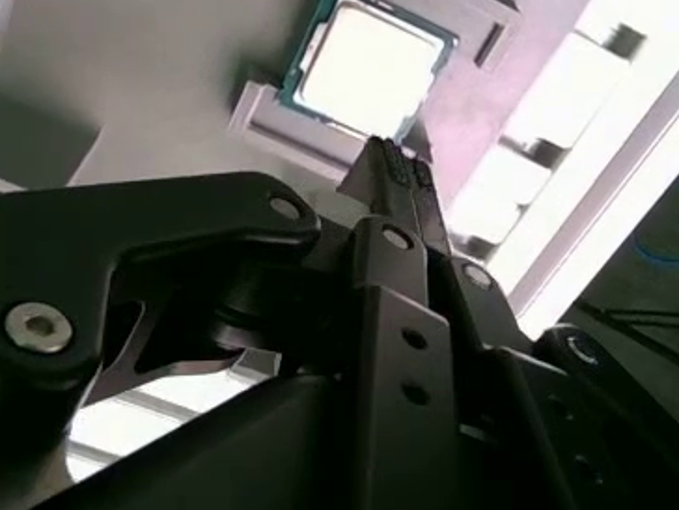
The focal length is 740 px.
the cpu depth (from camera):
8 inches
